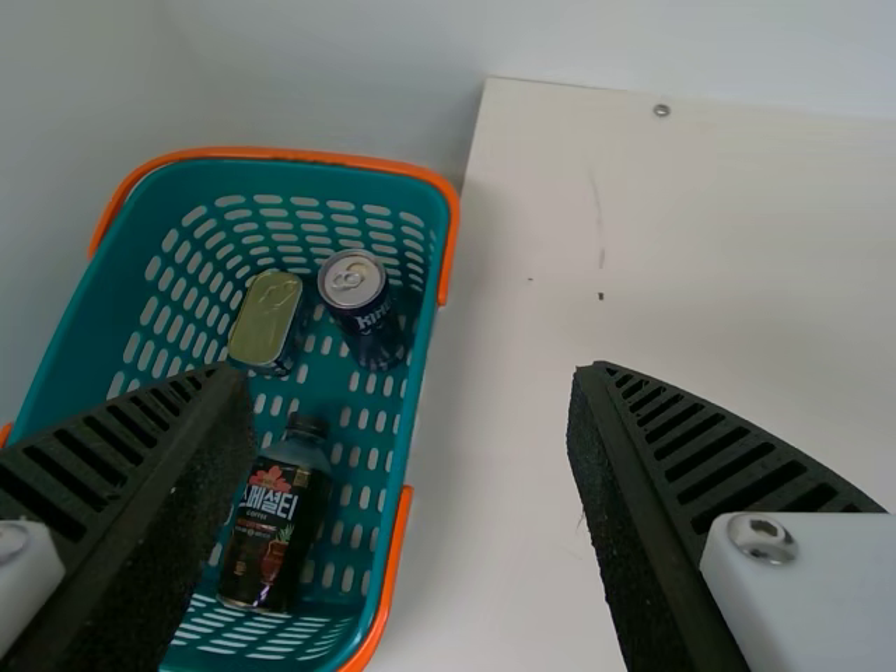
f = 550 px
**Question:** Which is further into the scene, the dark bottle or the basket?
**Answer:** The dark bottle

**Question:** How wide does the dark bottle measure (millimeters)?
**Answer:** 71mm

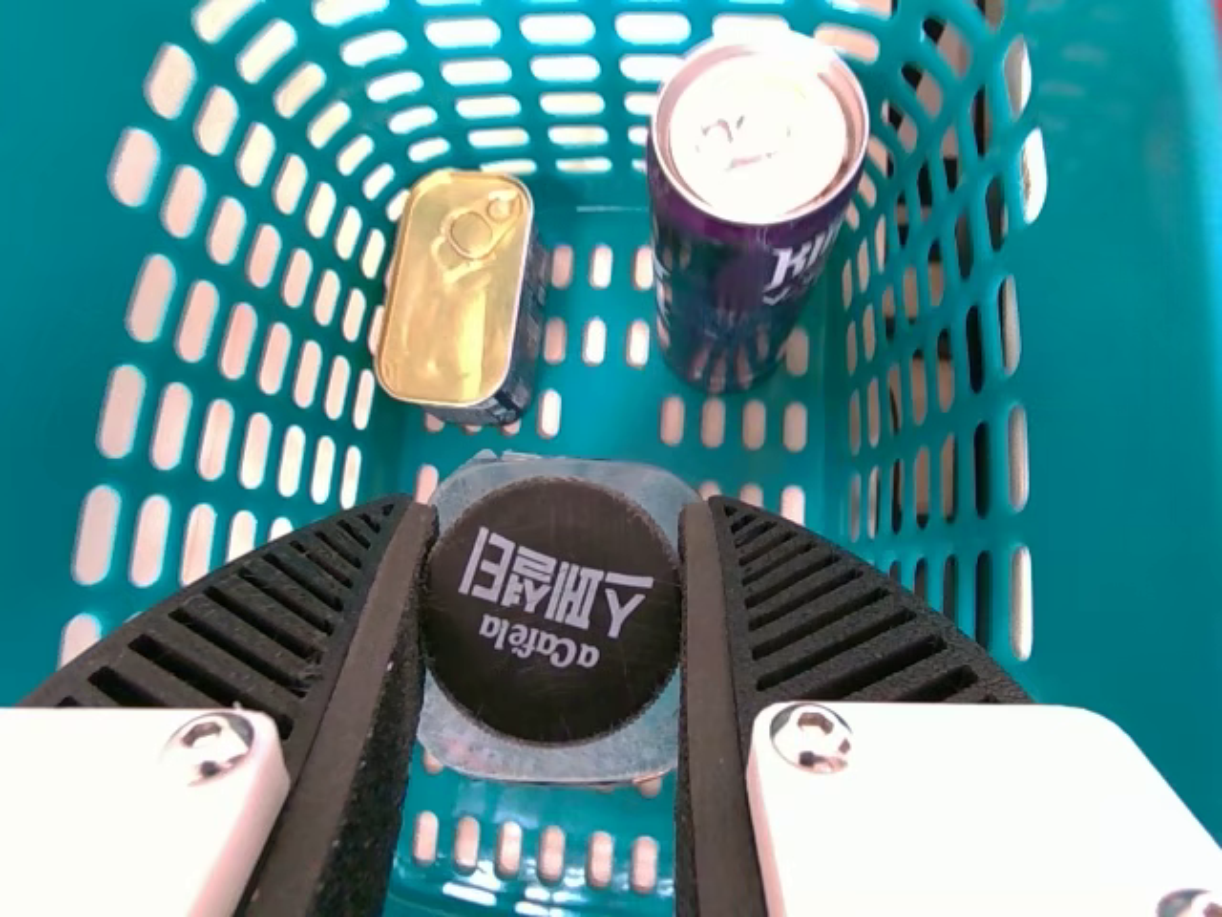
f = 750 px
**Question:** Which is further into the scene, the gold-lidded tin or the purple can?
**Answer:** The gold-lidded tin

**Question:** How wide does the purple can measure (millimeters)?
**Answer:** 55mm

